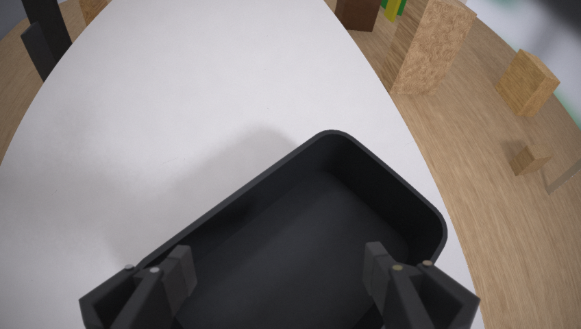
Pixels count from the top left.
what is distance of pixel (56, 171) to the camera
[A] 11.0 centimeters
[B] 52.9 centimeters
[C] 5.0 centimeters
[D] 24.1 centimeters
[D]
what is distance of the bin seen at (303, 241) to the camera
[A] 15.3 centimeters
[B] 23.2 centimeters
[B]
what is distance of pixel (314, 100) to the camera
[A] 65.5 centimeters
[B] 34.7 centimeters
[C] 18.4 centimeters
[B]
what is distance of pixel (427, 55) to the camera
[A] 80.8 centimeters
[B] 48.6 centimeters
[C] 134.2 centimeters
[C]
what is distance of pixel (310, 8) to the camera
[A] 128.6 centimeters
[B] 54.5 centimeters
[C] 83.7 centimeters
[B]
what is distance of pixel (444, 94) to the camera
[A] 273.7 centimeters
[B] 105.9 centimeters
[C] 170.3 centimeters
[C]
